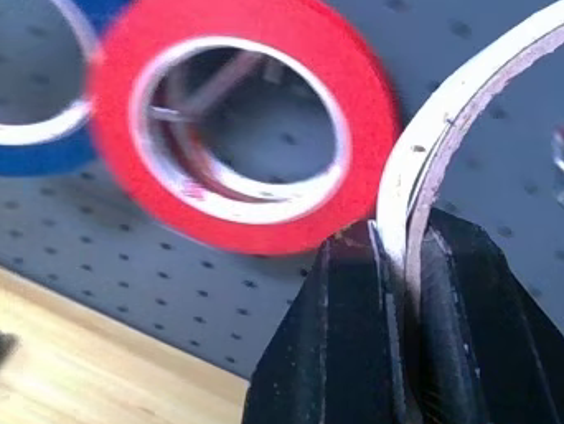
camera to the point at column 45, row 236 distance pls
Reply in plain English.
The picture puts the point at column 45, row 236 at a depth of 40.2 cm.
Tell me how far into the scene the point at column 65, row 223 sits, measured from the camera. Reply in plain English.
As far as I can tell, the point at column 65, row 223 is 39.0 cm from the camera.
Tell me the distance between the point at column 136, row 80 and the point at column 106, row 277. Reply in plain English.
The point at column 136, row 80 and the point at column 106, row 277 sit about 19.4 cm from each other.
Tell me the distance between the camera and the point at column 56, row 188. Reply in plain English.
The camera is separated from the point at column 56, row 188 by 37.3 cm.
What is the direct line distance between the point at column 65, row 223 and the point at column 89, row 342? Reply in plain English.
Between the point at column 65, row 223 and the point at column 89, row 342, the distance is 7.0 cm.
what depth is the point at column 89, row 342 at
Reply in plain English.
The camera is separated from the point at column 89, row 342 by 38.1 cm.
